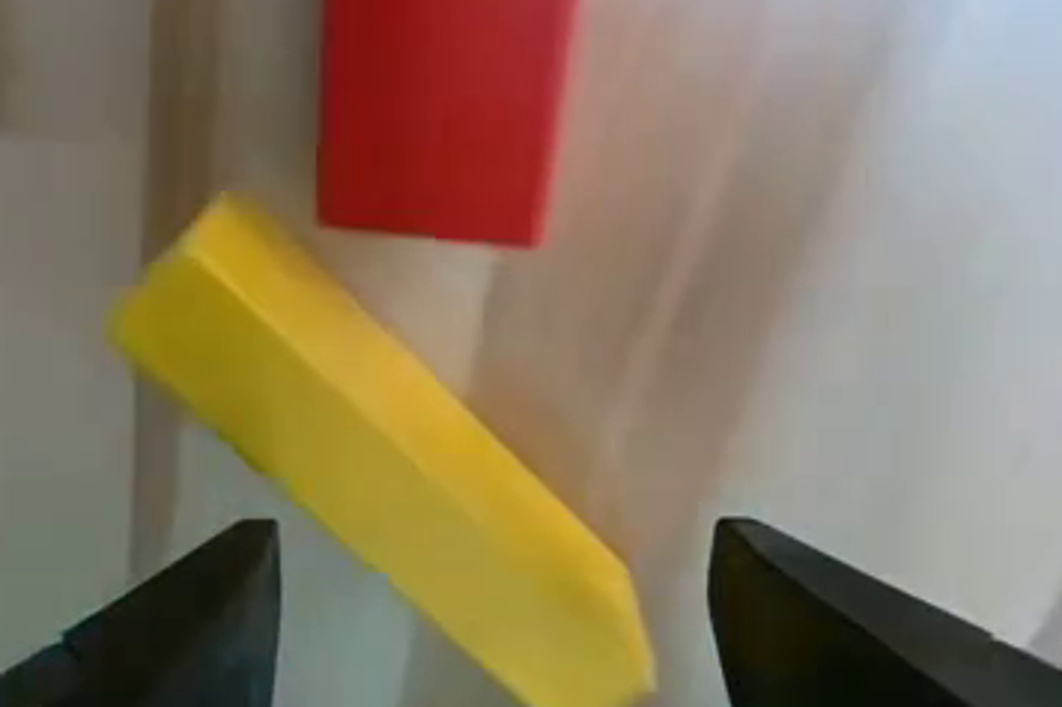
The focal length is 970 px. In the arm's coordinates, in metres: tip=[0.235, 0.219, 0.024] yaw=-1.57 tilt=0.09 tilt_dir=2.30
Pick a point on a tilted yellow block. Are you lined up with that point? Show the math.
Tilted yellow block: pixel (386, 463)
Spot straight below the gripper: (493, 559)
Offset right in the picture ~ -0.012 m
Offset up in the picture ~ 0.012 m
Picture right, in the arm's axes = (cos(yaw), sin(yaw)) = (cos(-1.57), sin(-1.57)) = (0.001, -1.000)
Picture up, in the arm's axes = (-sin(yaw), cos(yaw)) = (1.000, 0.001)
Move = offset right * picture right + offset up * picture up = -0.012 * (0.001, -1.000) + 0.012 * (1.000, 0.001) = (0.012, 0.012) m
Goal = tip + move = (0.235, 0.219) + (0.012, 0.012) = (0.247, 0.231) m
Distance to move = sqrt(0.012**2 + 0.012**2) = 0.017 m
Lined up (within 0.02 m)? 0.017 < 0.02, so yes
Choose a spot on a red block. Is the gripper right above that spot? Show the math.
Red block: pixel (454, 43)
Spot straight below the gripper: (493, 559)
Offset right in the picture ~ -0.006 m
Offset up in the picture ~ 0.055 m
Picture right, in the arm's axes = (cos(yaw), sin(yaw)) = (cos(-1.57), sin(-1.57)) = (0.001, -1.000)
Picture up, in the arm's axes = (-sin(yaw), cos(yaw)) = (1.000, 0.001)
Move = offset right * picture right + offset up * picture up = -0.006 * (0.001, -1.000) + 0.055 * (1.000, 0.001) = (0.055, 0.006) m
Goal = tip + move = (0.235, 0.219) + (0.055, 0.006) = (0.290, 0.225) m
Distance to move = sqrt(0.055**2 + 0.006**2) = 0.055 m
Lined up (within 0.02 m)? 0.055 >= 0.02, so no
